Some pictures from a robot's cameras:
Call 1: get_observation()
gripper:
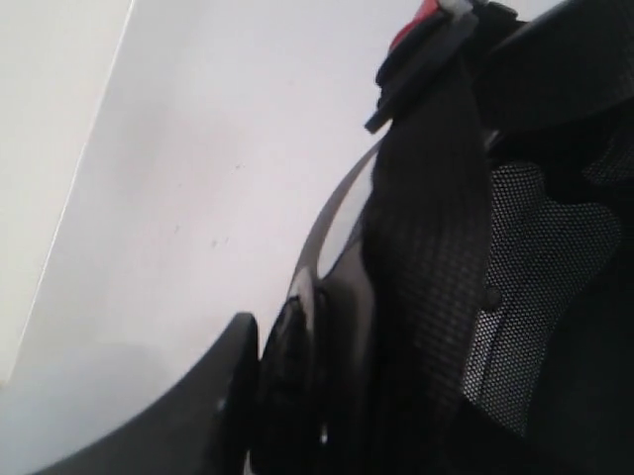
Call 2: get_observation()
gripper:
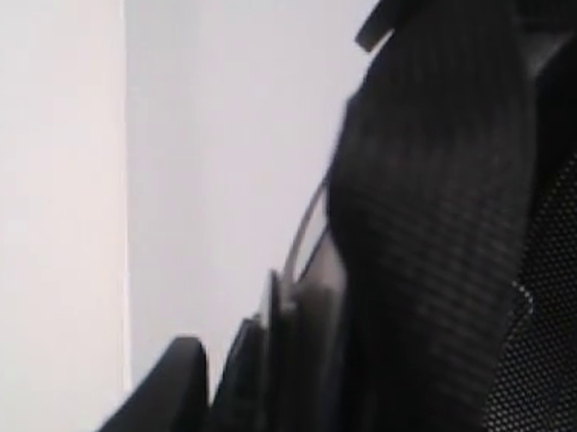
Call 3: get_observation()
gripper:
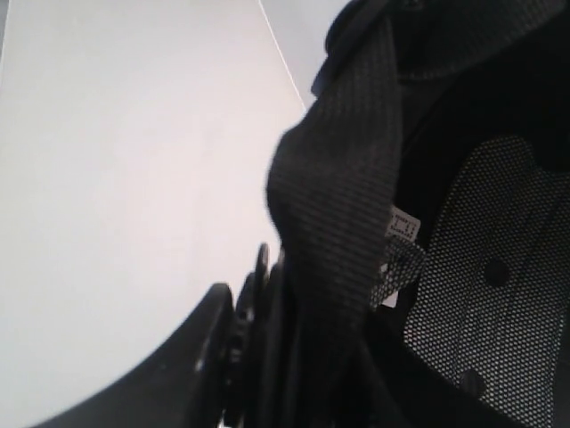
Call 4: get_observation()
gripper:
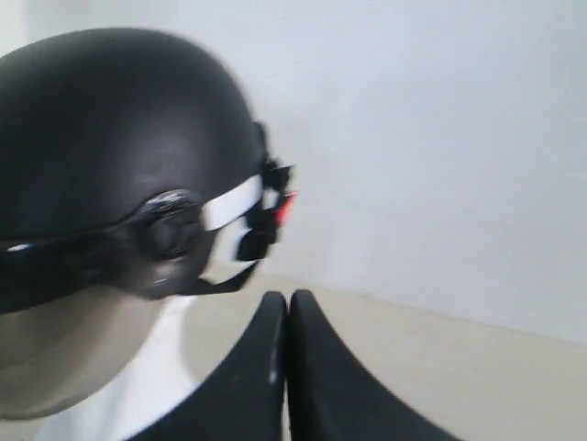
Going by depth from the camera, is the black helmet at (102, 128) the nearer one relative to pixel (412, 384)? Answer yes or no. Yes
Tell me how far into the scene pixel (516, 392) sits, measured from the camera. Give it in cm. I'd say 53.5 cm.
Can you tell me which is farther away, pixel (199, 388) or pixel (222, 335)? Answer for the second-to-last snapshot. The farther one is pixel (222, 335).
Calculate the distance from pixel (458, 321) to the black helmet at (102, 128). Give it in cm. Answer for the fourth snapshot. Straight line: 61.1 cm.
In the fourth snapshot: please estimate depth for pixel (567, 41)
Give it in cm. Approximately 51.1 cm.
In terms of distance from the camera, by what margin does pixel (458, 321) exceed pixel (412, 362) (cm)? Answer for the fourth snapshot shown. 9.1 cm.
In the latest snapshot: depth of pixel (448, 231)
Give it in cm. Looks like 64.6 cm.
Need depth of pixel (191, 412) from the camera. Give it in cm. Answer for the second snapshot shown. Depth: 9.5 cm.
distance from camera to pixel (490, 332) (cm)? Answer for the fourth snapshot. It's roughly 65.3 cm from the lens.
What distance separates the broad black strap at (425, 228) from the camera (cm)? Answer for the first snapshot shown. Its depth is about 7.1 cm.
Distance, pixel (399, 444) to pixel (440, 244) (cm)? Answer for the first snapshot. 3.2 cm
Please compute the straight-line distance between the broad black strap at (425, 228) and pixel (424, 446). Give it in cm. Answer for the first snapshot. They're about 3.0 cm apart.
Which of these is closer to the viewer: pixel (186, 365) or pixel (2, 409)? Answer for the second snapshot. pixel (186, 365)
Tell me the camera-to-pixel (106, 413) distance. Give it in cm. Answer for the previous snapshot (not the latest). It's about 6.1 cm away.
